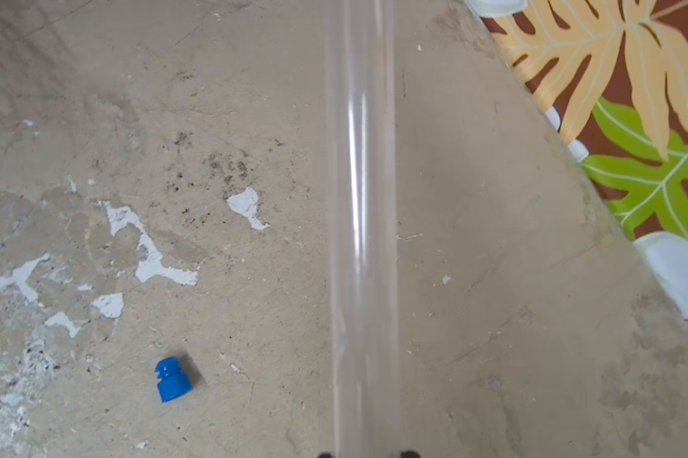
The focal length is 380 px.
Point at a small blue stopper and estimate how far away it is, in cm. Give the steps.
Location: (175, 385)
Opposite edges: (163, 360), (178, 397)
Size in the image = √((178 − 163)² + (397 − 360)²) = 40 px
Real size ≈ 2.1 cm
Distance from the camera = focal length × real size / size in the image = 380 × 2.1 / 40 = 19.9 cm
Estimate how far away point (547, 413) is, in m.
0.316
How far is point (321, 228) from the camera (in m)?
0.276
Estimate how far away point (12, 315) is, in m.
0.197
